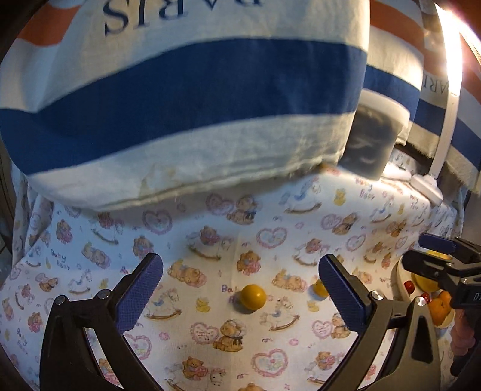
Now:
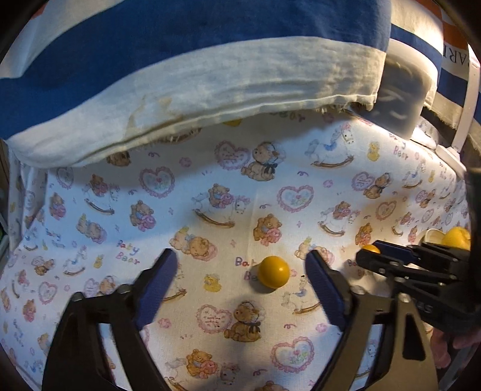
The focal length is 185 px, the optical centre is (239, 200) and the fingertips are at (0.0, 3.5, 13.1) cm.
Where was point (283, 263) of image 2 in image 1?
[260, 290]
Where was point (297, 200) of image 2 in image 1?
[273, 239]
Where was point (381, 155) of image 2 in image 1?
[348, 198]
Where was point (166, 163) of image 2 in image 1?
[165, 207]
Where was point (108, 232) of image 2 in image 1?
[111, 259]
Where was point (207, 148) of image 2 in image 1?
[199, 198]
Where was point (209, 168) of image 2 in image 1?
[200, 213]
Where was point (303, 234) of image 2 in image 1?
[279, 266]
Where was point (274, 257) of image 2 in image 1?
[253, 285]
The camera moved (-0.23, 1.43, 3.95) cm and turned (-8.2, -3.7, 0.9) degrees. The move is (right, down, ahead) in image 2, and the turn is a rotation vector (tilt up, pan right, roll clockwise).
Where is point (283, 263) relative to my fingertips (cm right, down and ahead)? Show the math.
Same point in image 1: (260, 290)
Lens distortion: small
Corrected for the turn = (260, 290) rotated by (8.2, 3.7, -0.9) degrees = (272, 259)
Disparity in x = 272 - 283 = -11 px
Pixels from centre = 272 - 239 = 33 px
Depth = (focal length · move right - pixels from centre · move ahead) / disparity = (185 · (-0.23) - 33 · 3.95) / (-11) = (-42.55 - 130.35) / (-11) = -172.9 / (-11) = 15.7 cm
Right of the camera ≈ 4.0 cm
Down from the camera ≈ 5.7 cm
From the fingertips = (right, down, depth) - fingertips = (4.0, 5.7, 15.7) - (0.0, 3.5, 13.1) = (4.0, 2.2, 2.6) cm
Between the fingers? no
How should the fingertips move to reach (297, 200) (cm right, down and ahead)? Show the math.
Same point in image 1: (273, 239)
Lens distortion: too large to triangulate
Estimated depth ≈ 17.2 cm
Right of the camera ≈ 5.6 cm
Down from the camera ≈ -0.1 cm
From the fingertips = (right, down, depth) - fingertips = (5.6, -0.1, 17.2) - (0.0, 3.5, 13.1) = (5.6, -3.6, 4.1) cm
Between the fingers? no
